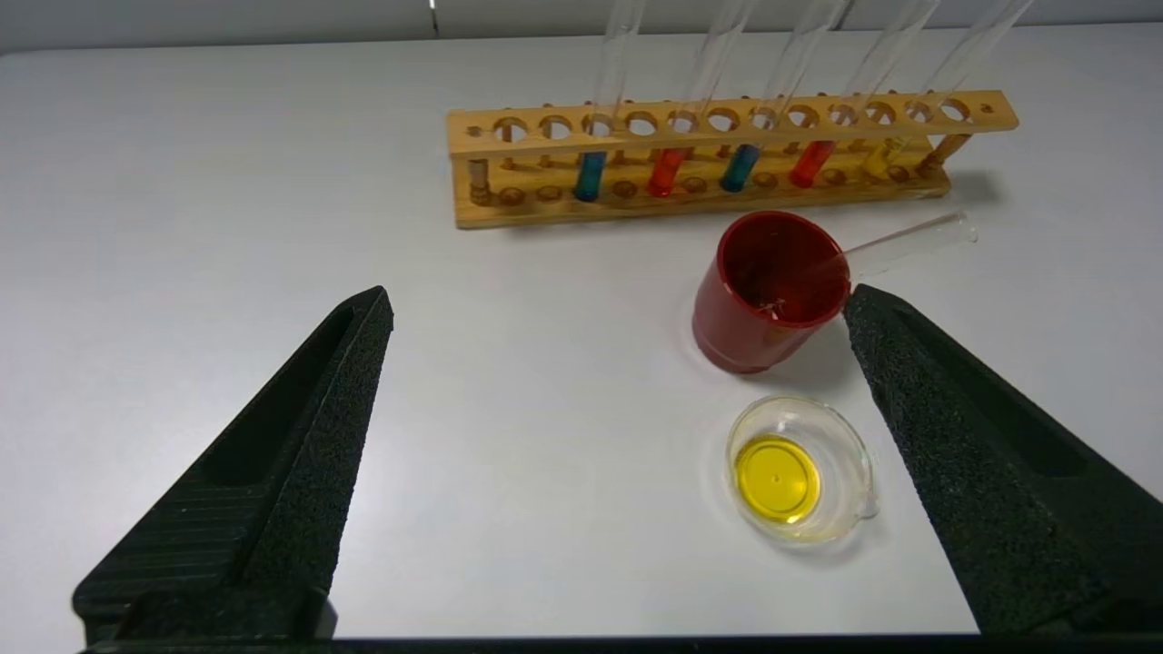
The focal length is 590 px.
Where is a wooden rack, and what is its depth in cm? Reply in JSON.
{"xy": [514, 146], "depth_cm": 38.4}
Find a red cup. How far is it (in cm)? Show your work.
Location: (760, 330)
Opposite edges: (698, 345), (826, 232)
Apparent size = sqrt((826 - 698)^2 + (345 - 232)^2) = 171 px
Real size: about 10.9 cm
Depth = focal length * real size / apparent size = 590 * 10.9 / 171 = 37.6 cm
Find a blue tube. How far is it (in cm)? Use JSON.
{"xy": [732, 183], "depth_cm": 46.4}
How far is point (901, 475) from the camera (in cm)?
39.1
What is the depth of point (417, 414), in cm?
38.9
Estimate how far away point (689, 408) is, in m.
0.40
